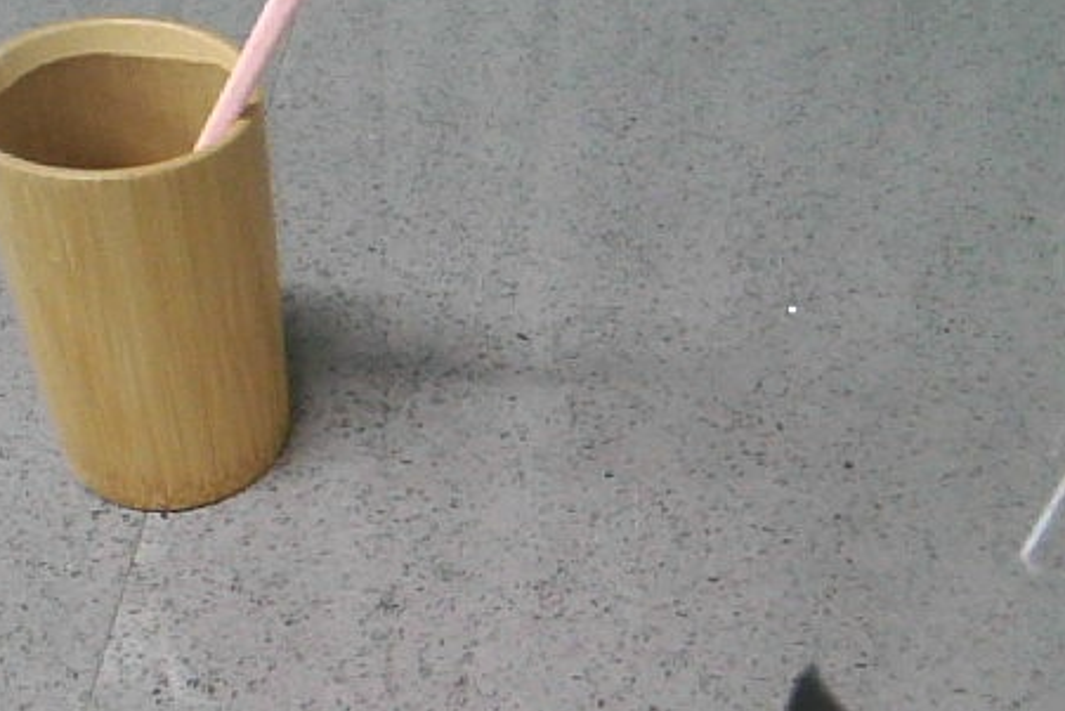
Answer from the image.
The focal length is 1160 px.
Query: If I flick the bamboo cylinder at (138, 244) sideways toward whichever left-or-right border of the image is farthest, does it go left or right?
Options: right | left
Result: right
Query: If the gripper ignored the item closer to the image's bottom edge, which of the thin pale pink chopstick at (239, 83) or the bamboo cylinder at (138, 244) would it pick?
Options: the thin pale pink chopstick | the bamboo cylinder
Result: the thin pale pink chopstick
